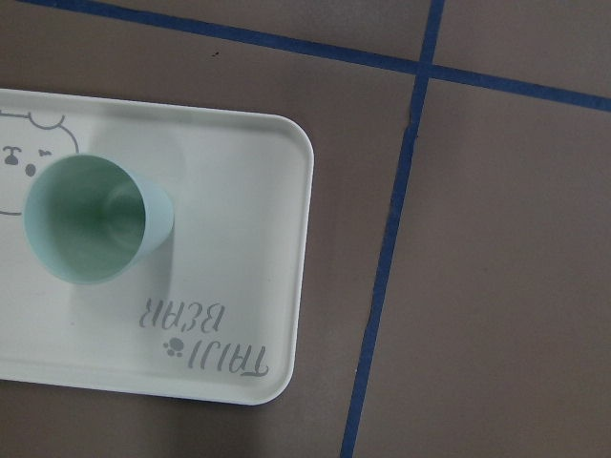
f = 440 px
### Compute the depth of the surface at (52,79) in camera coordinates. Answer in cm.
Approx. 33.9 centimeters

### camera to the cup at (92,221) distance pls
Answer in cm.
Approx. 32.8 centimeters

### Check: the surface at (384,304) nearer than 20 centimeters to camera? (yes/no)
No

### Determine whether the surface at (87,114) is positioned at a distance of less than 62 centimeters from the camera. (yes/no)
Yes

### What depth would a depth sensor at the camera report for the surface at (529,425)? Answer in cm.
Approx. 35.7 centimeters

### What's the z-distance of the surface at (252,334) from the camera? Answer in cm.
Approx. 35.0 centimeters

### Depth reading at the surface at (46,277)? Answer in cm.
Approx. 34.7 centimeters

